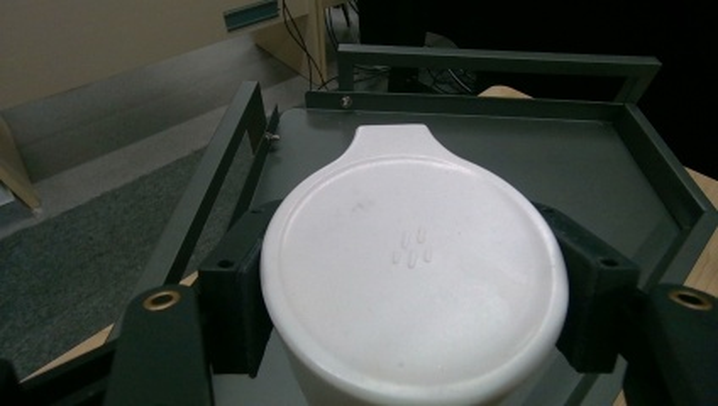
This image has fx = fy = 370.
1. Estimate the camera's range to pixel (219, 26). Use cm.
125.1 centimetres.
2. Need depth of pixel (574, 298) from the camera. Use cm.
7.9 centimetres.
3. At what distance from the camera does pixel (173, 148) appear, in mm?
1573 millimetres.
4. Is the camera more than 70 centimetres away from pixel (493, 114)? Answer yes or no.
No.
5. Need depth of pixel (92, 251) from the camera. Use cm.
121.3 centimetres.
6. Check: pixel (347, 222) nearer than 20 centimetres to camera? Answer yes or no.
Yes.
